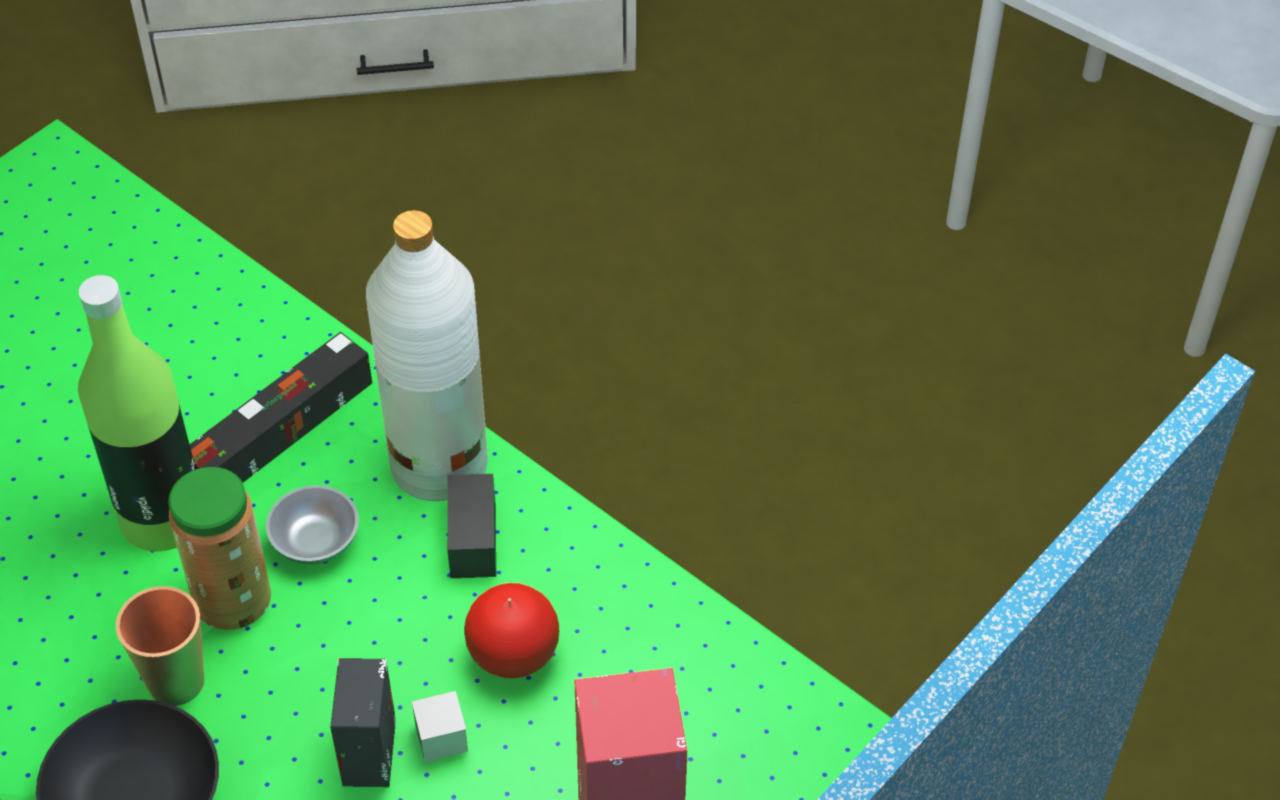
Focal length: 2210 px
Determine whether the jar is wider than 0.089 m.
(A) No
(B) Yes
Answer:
(A) No
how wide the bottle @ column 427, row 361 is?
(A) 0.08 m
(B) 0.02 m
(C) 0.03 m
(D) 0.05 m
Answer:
(A) 0.08 m
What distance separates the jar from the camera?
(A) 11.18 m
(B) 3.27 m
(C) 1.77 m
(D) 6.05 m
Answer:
(C) 1.77 m
